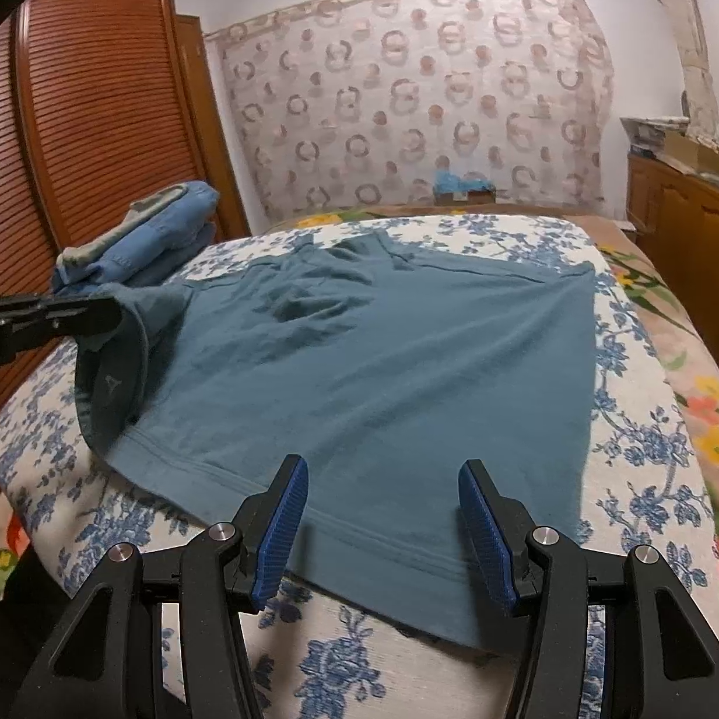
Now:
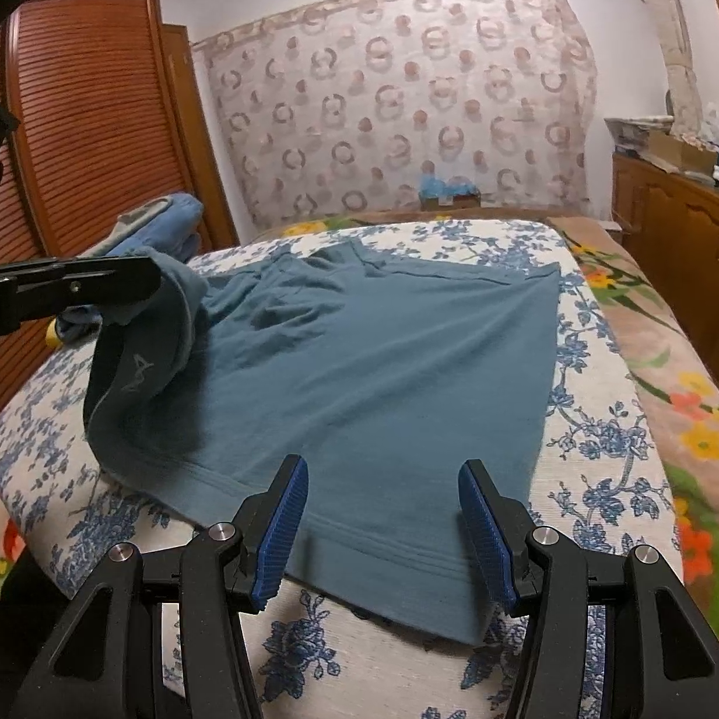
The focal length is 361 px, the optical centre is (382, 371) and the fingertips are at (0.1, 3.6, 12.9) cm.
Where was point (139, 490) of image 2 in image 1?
[153, 492]
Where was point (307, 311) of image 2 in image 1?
[335, 304]
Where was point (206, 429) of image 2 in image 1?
[225, 429]
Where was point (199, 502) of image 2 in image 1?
[222, 508]
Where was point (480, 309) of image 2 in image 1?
[515, 307]
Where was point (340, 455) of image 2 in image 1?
[377, 459]
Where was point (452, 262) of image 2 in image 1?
[482, 257]
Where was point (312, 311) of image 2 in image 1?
[340, 304]
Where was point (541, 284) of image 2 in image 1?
[576, 283]
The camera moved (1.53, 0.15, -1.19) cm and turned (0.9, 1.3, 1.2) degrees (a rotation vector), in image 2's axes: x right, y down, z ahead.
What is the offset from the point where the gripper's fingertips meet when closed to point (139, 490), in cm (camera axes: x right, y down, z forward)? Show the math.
In image 1: (153, 492)
Lens distortion: too large to triangulate
Depth: about 16.3 cm
Right of the camera: about -13.9 cm
Down from the camera: about 6.8 cm
Offset = (right, down, depth) - fingertips = (-13.9, 6.8, 16.3) - (0.1, 3.6, 12.9) = (-14.0, 3.2, 3.4) cm
Is that point where the fingertips would close? no
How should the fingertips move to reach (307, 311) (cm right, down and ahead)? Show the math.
In image 1: (335, 304)
Lens distortion: small
Without the rotation = (335, 304) rotated by (-0.9, -1.3, -1.2) degrees = (325, 311)
Parallax in x = 325 - 307 = 18 px
Pixels from centre = 325 - 382 = -57 px
Depth = (focal length * move right - pixels from centre * move ahead) / parallax = (361 * 1.53 - (-57) * (-1.19)) / 18 = (552.33 - 67.83) / 18 = 484.5 / 18 = 26.9 cm
Right of the camera = (x - centre x) * depth / focal length = (307 - 382) * 26.9 / 361 = -5.6 cm
Down from the camera = (y - centre y) * depth / focal length = (311 - 371) * 26.9 / 361 = -4.5 cm
Offset = (right, down, depth) - fingertips = (-5.6, -4.5, 26.9) - (0.1, 3.6, 12.9) = (-5.7, -8.1, 14.0) cm
Is that point where the fingertips would close? no
